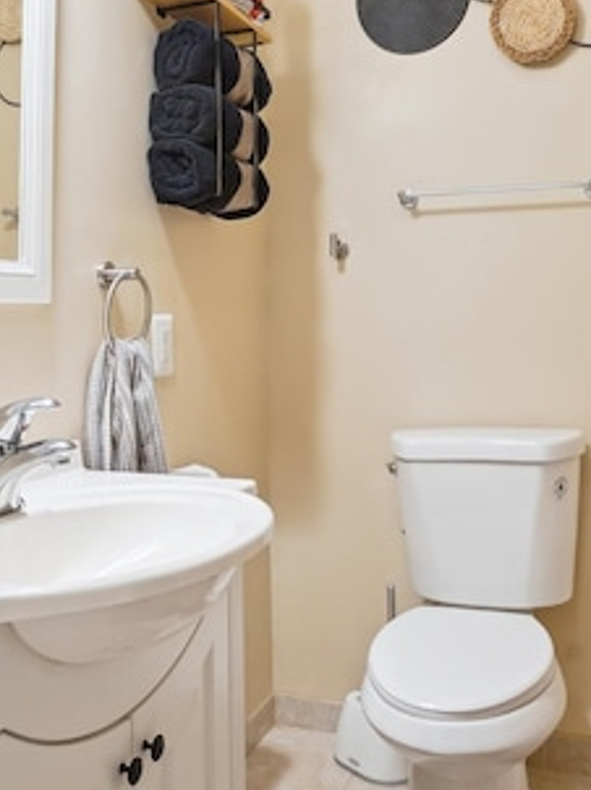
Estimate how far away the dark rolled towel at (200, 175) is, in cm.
170.5
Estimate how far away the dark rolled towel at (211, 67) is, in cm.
170.5
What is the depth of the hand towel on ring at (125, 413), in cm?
152.4
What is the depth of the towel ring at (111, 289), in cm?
159.3
